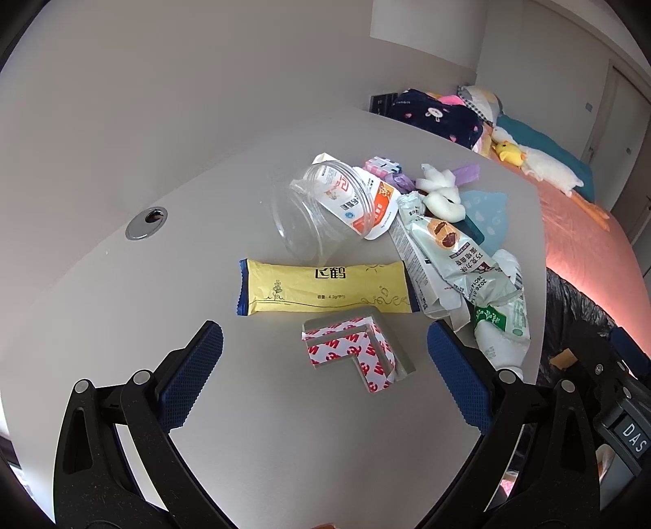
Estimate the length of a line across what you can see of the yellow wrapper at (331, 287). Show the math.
Physical size ≈ 13.5 cm
Opposite edges: (241, 287), (407, 287)
Size in the image = 407 - 241 = 166 px
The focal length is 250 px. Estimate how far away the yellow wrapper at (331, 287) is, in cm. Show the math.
Depth = focal length · physical size / size in the image = 250 · 13.5 / 166 = 20.3 cm
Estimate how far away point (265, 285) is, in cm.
18.7
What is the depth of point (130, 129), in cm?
20.2
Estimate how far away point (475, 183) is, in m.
0.364
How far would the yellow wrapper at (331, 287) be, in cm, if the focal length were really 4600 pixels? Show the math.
Depth = focal length · physical size / size in the image = 4600 · 13.5 / 166 = 374.1 cm
